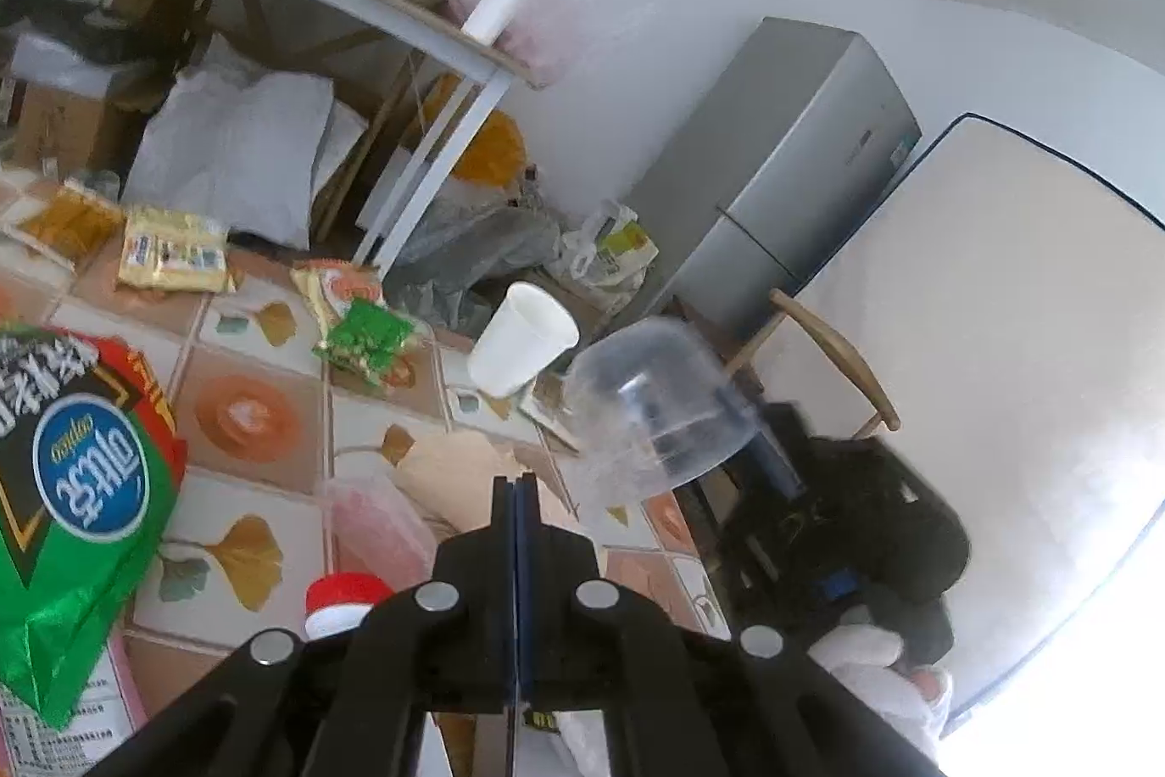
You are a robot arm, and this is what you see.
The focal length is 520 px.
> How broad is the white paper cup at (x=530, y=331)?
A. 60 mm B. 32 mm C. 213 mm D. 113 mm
A
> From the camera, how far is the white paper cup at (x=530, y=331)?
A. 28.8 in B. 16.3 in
B
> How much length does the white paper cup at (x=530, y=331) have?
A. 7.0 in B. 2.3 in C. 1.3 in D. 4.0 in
D
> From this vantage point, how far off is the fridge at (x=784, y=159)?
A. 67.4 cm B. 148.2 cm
B
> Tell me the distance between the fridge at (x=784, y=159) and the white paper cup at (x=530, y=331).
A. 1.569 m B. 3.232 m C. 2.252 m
A
